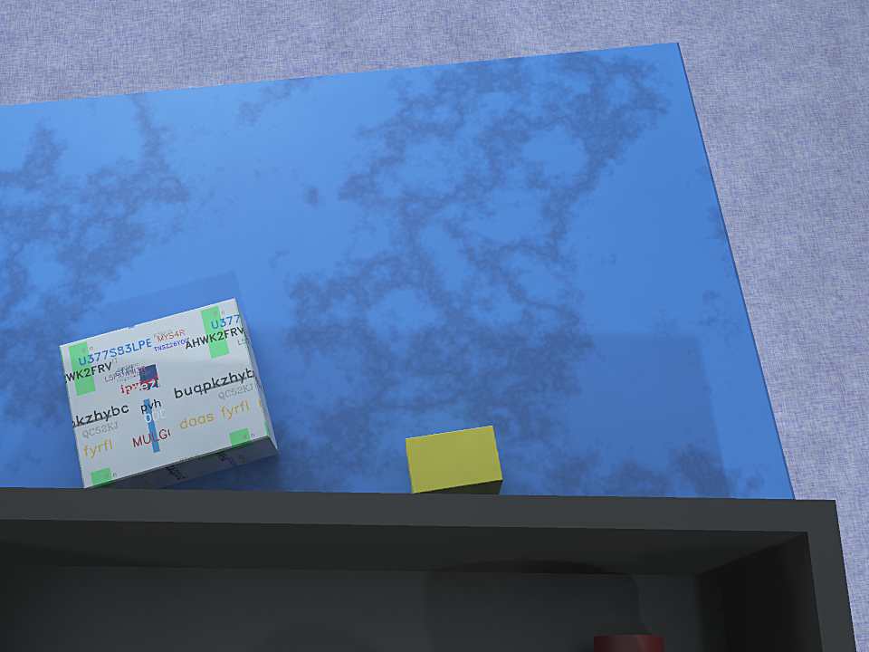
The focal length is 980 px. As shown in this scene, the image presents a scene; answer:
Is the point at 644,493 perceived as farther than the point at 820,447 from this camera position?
No

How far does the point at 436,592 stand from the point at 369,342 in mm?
132

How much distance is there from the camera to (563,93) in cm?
57.4

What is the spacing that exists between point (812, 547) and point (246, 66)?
1318 mm

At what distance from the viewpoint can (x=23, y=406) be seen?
501 millimetres

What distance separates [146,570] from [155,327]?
0.382 ft

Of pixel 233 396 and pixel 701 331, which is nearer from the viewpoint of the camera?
pixel 233 396

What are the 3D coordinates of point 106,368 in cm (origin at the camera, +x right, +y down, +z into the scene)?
(-15.9, 2.0, 47.5)

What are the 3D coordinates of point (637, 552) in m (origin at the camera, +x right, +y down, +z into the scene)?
(0.085, 0.094, 0.409)

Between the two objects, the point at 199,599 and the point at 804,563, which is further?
the point at 199,599

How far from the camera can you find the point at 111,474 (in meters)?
0.455

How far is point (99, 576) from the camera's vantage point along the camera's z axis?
467mm

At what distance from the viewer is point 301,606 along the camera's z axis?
1.515ft

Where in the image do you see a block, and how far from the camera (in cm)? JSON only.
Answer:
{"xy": [454, 463], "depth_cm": 45.8}

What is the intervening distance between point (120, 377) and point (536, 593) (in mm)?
224

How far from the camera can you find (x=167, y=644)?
455mm

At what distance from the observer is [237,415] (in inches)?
18.36

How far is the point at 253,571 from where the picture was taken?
18.41 inches
